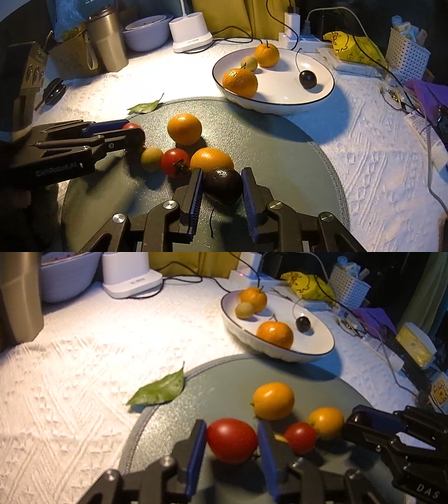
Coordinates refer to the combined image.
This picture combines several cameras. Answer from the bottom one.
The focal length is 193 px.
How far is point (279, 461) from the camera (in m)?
0.079
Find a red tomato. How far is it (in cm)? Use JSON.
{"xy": [232, 440], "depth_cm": 10.9}
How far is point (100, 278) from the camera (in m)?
0.276
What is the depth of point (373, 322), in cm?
38.7
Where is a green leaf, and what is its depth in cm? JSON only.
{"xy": [160, 389], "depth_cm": 16.0}
